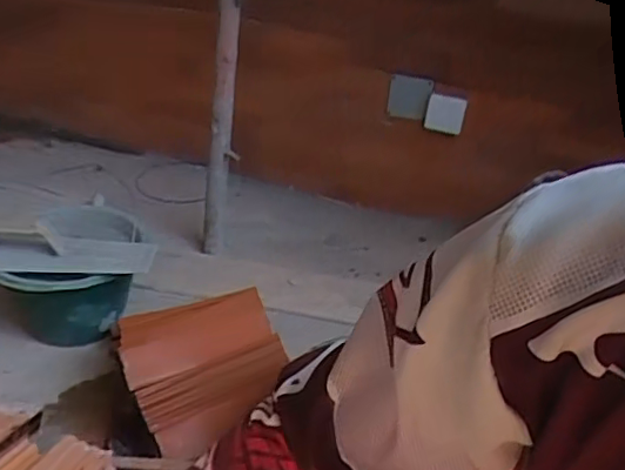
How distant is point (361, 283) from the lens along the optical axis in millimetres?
1439

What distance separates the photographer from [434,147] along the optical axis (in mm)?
1564

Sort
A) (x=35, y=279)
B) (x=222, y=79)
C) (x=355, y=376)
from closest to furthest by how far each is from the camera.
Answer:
(x=355, y=376) → (x=35, y=279) → (x=222, y=79)

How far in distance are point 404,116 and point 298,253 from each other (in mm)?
416

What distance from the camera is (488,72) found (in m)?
1.44

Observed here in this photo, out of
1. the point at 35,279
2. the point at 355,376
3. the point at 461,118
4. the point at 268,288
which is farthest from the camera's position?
the point at 461,118

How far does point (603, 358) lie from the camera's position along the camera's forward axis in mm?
256

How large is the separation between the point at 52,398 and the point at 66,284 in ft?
0.63

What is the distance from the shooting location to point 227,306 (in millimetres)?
1049

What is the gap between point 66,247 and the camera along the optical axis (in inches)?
43.45

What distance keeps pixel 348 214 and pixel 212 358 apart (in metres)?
0.70

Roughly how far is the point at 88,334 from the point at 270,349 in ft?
1.27

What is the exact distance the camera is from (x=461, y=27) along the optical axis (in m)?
1.40

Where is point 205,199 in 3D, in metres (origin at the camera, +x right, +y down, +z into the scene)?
(-0.280, -0.093, 1.700)

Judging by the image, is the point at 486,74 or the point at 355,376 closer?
the point at 355,376

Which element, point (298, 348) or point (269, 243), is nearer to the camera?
point (298, 348)

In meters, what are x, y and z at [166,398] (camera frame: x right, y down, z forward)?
(-0.210, 0.235, 0.936)

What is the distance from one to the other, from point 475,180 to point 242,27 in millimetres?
642

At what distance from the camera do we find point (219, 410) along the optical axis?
956mm

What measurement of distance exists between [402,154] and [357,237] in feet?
0.77

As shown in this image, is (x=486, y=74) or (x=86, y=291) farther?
(x=486, y=74)

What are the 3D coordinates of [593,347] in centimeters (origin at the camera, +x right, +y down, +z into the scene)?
(11.1, 4.4, 25.8)

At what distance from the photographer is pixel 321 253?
1531mm
